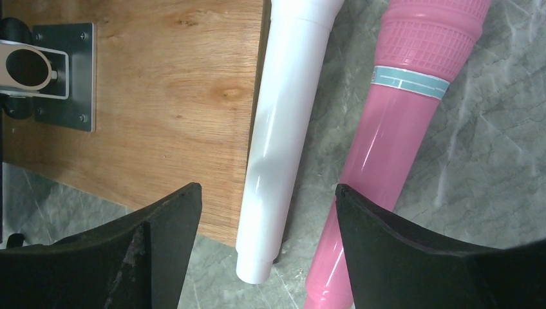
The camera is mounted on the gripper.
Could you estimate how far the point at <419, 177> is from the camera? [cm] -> Around 17 cm
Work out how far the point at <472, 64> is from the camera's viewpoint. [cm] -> Around 15 cm
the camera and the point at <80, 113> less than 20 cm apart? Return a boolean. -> False
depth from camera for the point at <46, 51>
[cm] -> Around 25 cm
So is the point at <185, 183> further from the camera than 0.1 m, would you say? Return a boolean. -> True
